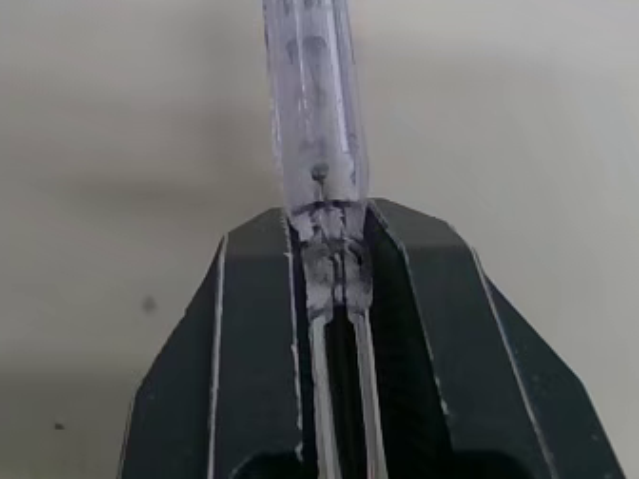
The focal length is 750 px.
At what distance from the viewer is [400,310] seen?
0.239ft

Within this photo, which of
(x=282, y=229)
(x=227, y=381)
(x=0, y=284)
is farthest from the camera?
(x=0, y=284)

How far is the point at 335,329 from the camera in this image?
84 mm

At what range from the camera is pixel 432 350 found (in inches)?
2.58

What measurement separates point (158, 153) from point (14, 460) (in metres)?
0.06

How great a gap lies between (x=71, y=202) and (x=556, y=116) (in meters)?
0.10

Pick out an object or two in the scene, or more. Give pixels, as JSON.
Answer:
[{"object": "clear-handled screwdriver", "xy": [309, 73]}]

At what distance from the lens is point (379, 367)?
0.254 feet

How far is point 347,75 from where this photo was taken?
0.334ft

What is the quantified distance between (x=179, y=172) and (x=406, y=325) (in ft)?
0.22

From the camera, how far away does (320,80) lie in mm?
100

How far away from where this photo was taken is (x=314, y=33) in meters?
0.10

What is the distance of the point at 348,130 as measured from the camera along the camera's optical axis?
9.8 centimetres

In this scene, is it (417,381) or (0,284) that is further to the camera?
(0,284)

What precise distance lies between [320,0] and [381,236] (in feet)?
0.13

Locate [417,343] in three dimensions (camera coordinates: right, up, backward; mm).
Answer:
(8, -9, -68)

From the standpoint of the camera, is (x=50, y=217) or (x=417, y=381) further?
(x=50, y=217)

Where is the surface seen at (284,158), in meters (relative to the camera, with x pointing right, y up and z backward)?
(-0.005, 0.011, -0.097)
